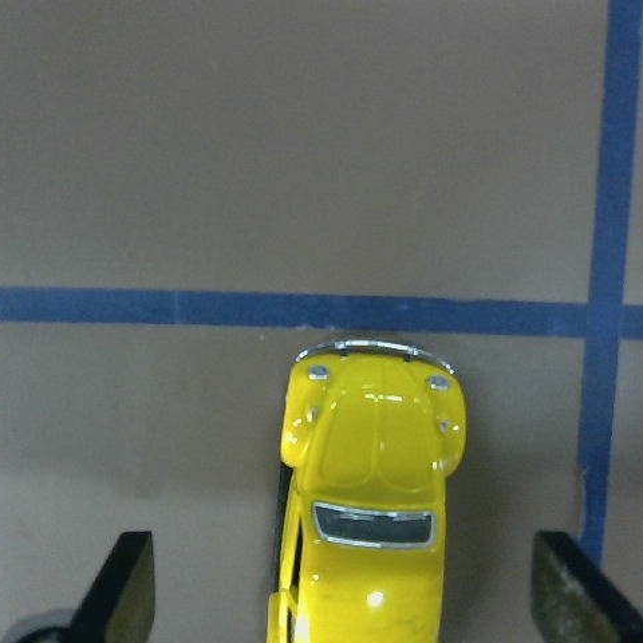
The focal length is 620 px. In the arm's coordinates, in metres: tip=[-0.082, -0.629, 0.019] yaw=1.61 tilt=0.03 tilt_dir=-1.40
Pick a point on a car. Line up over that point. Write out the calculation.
Car: at (374, 415)
Spot straight below the gripper: (338, 546)
Error right in the image ≈ 0.008 m
Error up in the image ≈ 0.036 m
Image right, in the arm's axes = (cos(yaw), sin(yaw)) = (cos(1.61), sin(1.61)) = (-0.039, 0.999)
Image up, in the arm's axes = (-sin(yaw), cos(yaw)) = (-0.999, -0.039)
Move = error right * image right + error up * image up = 0.008 * (-0.039, 0.999) + 0.036 * (-0.999, -0.039) = (-0.036, 0.007) m
Target = tip + move = (-0.082, -0.629) + (-0.036, 0.007) = (-0.118, -0.622) m
Length of the move = sqrt((-0.036)^2 + 0.007^2) = 0.037 m
Lined up before moving (within 0.02 m)? 0.037 >= 0.02, so no
